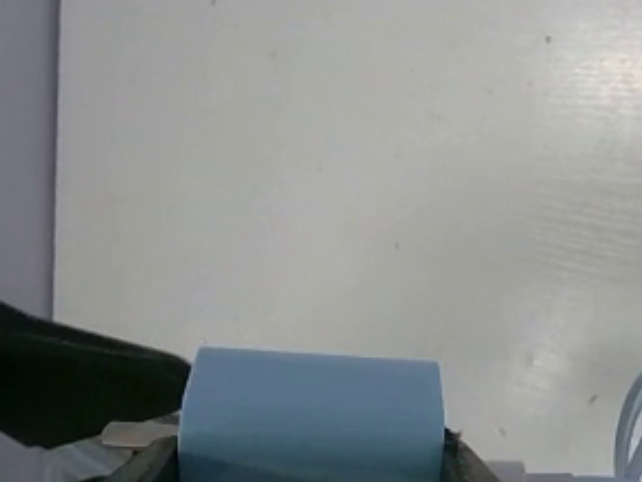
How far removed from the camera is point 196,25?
654 mm

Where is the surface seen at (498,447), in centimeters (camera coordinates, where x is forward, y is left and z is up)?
(46.6, -9.7, -11.3)

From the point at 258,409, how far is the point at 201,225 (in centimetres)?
52.4

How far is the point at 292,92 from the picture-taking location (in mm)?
583

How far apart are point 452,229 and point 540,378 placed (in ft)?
0.319

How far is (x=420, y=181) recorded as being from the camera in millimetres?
506

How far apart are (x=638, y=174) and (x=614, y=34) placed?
0.067 metres

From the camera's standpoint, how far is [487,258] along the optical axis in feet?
1.549

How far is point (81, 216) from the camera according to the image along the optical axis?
783 millimetres

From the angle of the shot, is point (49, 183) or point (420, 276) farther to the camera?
point (49, 183)

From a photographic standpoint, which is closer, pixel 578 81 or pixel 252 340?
pixel 578 81

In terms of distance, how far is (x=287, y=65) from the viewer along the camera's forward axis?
585 mm

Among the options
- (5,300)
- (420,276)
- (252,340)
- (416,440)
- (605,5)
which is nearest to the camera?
(416,440)

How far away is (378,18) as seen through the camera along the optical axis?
52.8 cm

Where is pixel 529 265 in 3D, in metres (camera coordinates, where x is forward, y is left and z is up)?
(0.453, -0.108, -0.013)

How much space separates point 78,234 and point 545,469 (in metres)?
0.494

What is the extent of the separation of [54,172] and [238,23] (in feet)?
0.928

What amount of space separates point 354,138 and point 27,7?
386 mm

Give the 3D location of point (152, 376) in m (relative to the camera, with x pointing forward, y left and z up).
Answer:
(0.202, 0.039, -0.032)

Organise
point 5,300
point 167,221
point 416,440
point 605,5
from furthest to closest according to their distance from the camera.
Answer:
point 5,300, point 167,221, point 605,5, point 416,440

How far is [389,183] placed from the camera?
0.523 meters

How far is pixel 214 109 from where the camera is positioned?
0.642 metres
